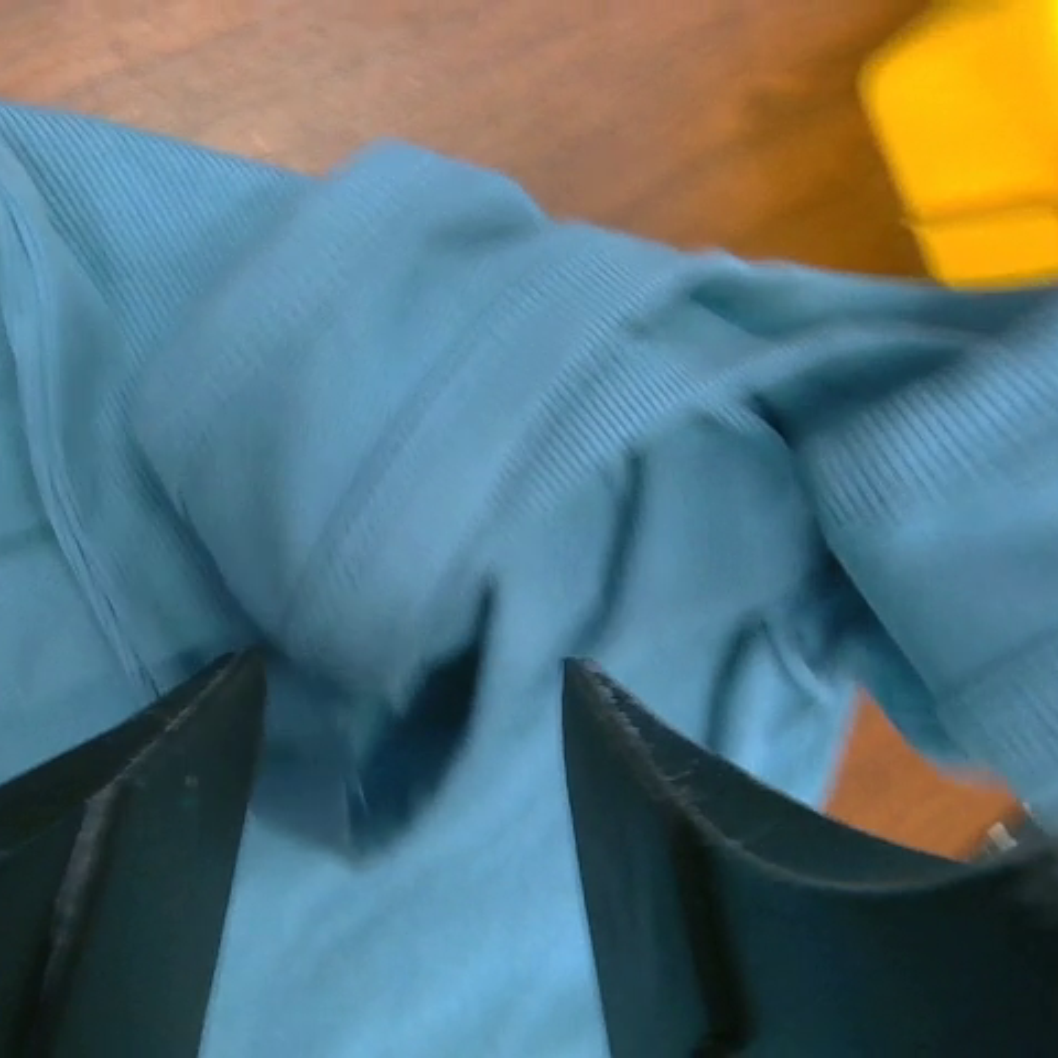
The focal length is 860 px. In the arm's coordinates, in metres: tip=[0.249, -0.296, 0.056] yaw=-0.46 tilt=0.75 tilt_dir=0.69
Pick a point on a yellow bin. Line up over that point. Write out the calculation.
Yellow bin: at (1008, 104)
Spot straight below the gripper: (402, 670)
Offset right in the picture ≈ 0.132 m
Offset up in the picture ≈ 0.109 m
Picture right, in the arm's axes = (cos(yaw), sin(yaw)) = (cos(-0.46), sin(-0.46)) = (0.896, -0.444)
Picture up, in the arm's axes = (-sin(yaw), cos(yaw)) = (0.444, 0.896)
Move = offset right · picture right + offset up · picture up = 0.132 · (0.896, -0.444) + 0.109 · (0.444, 0.896) = (0.167, 0.039) m
New position = tip + move = (0.249, -0.296) + (0.167, 0.039) = (0.416, -0.257) m
Length of the move = √(0.167² + 0.039²) = 0.171 m
Lined up before the move (within 0.02 m)? 0.171 ≥ 0.02, so no
